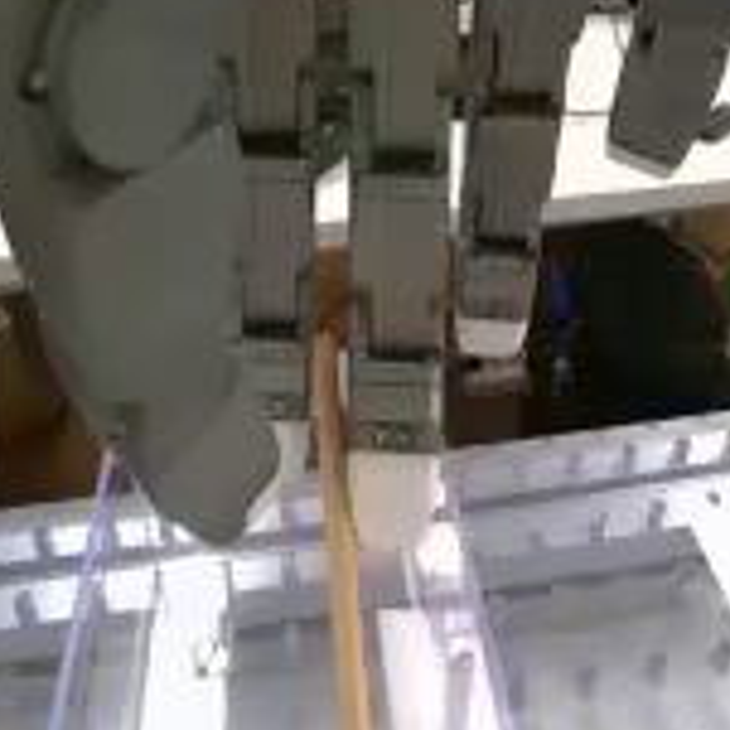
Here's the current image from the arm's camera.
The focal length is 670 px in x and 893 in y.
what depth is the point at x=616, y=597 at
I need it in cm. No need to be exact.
roughly 27 cm
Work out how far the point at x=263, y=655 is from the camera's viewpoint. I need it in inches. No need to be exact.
roughly 10 in
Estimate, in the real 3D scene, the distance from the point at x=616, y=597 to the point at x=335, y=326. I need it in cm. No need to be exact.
roughly 141 cm
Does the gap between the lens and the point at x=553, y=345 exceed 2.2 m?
nope
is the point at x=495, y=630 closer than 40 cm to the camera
yep
